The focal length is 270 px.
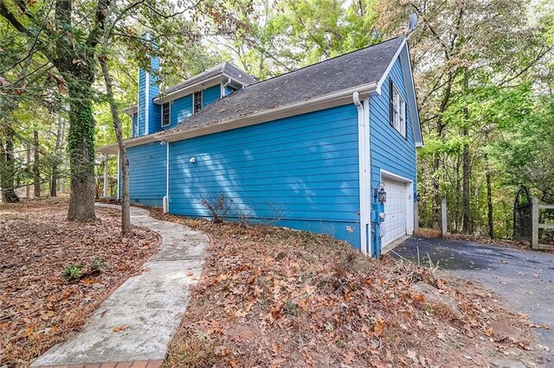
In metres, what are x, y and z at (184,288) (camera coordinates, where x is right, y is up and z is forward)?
(-1.18, -1.33, 3.42)

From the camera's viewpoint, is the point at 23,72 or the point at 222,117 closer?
the point at 23,72

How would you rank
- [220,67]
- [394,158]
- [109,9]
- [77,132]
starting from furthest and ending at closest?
1. [220,67]
2. [394,158]
3. [77,132]
4. [109,9]

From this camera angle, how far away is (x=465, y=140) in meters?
10.9

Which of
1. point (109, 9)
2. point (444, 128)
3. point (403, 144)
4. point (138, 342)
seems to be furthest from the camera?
point (444, 128)

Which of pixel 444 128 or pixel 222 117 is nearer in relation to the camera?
pixel 222 117

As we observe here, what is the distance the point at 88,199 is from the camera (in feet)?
23.2

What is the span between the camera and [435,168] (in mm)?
14383

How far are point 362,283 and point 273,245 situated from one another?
2220 millimetres

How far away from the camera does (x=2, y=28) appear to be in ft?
17.1

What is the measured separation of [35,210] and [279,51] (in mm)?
15278

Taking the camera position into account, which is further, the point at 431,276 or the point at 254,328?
the point at 431,276

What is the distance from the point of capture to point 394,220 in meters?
8.59

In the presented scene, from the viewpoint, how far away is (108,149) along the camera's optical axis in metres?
14.7

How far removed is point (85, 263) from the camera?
4.28 m

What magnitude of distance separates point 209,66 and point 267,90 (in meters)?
2.88

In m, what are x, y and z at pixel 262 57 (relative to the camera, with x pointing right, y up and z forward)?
(-0.99, 8.82, 18.67)

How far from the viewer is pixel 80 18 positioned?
5746mm

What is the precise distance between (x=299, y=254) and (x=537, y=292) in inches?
159

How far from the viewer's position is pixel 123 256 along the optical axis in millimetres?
4766

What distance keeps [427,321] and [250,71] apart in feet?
63.8

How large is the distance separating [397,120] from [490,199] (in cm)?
1014

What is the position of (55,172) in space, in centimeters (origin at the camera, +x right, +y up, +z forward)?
(-367, 19, 445)
